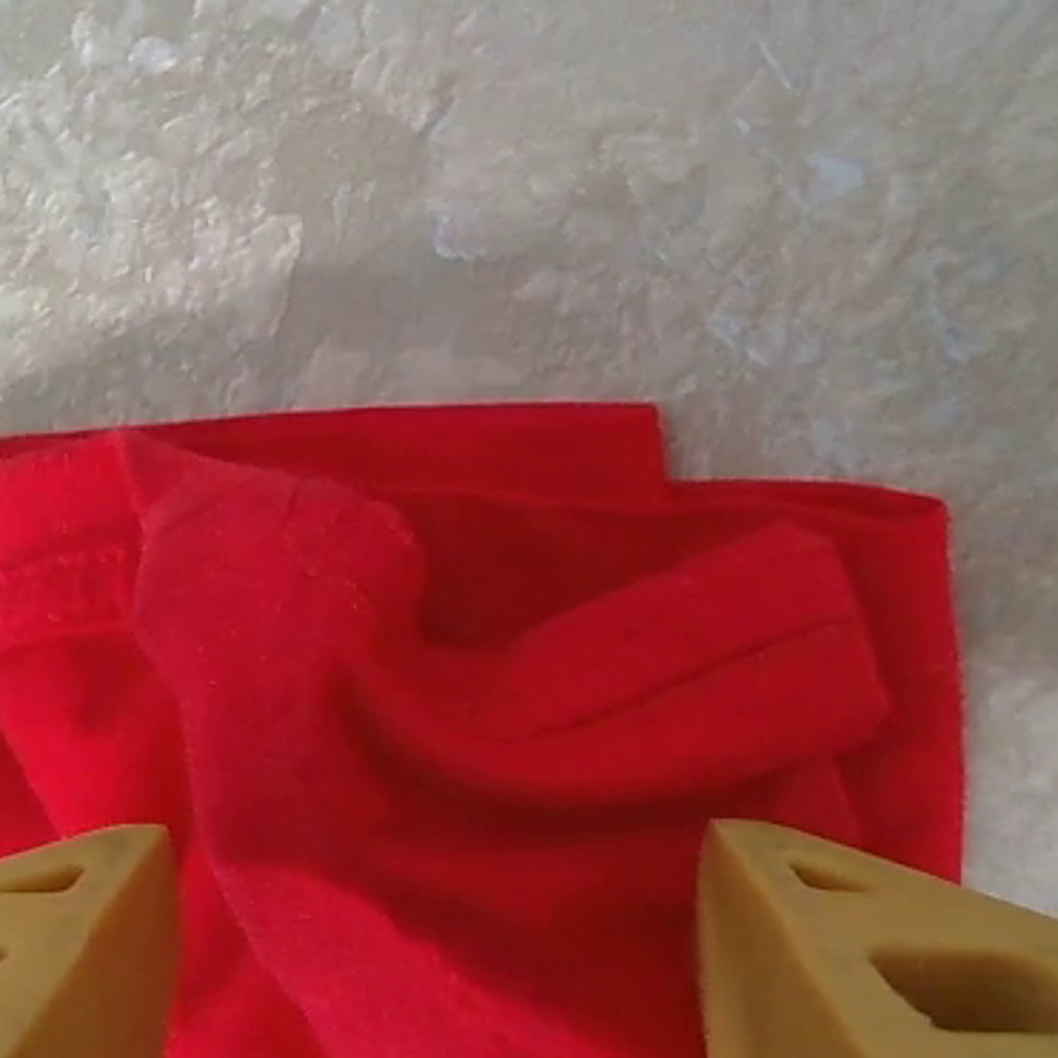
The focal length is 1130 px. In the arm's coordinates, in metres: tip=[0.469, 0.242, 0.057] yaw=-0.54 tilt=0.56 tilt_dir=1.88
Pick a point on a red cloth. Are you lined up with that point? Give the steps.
Red cloth: at (440, 674)
Going straight down, the gripper lands at: (513, 802)
Error right in the picture ≈ -0.010 m
Error up in the picture ≈ 0.010 m
Picture right, in the arm's axes = (cos(yaw), sin(yaw)) = (cos(-0.54), sin(-0.54)) = (0.858, -0.514)
Picture up, in the arm's axes = (-sin(yaw), cos(yaw)) = (0.514, 0.858)
Move = error right × picture right + error up × picture up = -0.010 × (0.858, -0.514) + 0.010 × (0.514, 0.858) = (-0.003, 0.014) m
Target = tip + move = (0.469, 0.242) + (-0.003, 0.014) = (0.466, 0.256) m
Length of the move = √((-0.003)² + 0.014²) = 0.014 m
Lined up (within 0.02 m)? 0.014 < 0.02, so yes
